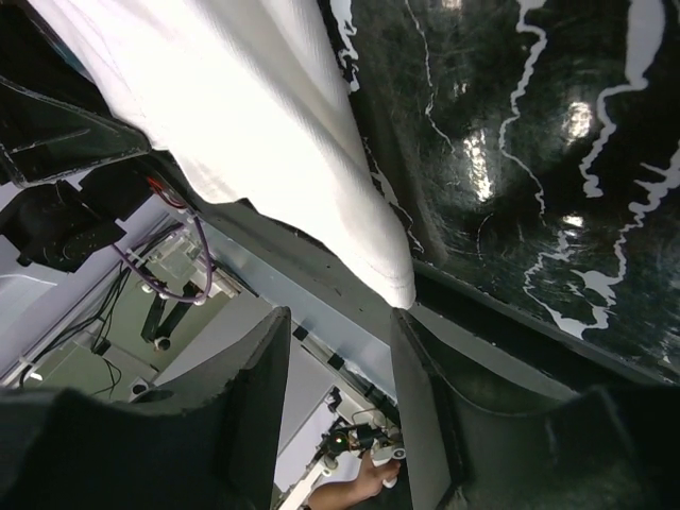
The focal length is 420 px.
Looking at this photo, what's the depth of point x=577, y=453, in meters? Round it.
0.04 m
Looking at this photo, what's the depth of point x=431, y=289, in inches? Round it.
7 in
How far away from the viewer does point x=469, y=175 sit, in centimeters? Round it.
10 cm
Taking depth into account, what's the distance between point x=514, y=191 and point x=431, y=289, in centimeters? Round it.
10 cm
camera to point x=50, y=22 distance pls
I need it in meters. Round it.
0.23 m
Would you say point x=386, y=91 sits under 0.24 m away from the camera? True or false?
true
